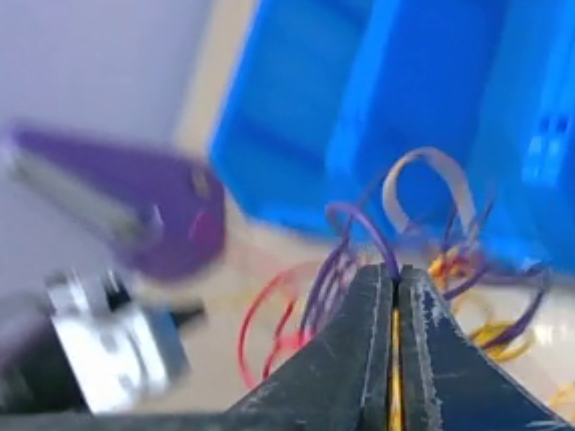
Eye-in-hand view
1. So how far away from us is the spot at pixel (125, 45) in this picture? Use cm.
around 92 centimeters
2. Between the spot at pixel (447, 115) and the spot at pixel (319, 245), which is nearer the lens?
the spot at pixel (447, 115)
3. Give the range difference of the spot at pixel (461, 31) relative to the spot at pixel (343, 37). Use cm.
around -13 centimeters
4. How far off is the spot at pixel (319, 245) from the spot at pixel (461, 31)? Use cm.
around 22 centimeters
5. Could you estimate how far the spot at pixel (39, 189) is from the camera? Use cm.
around 70 centimeters
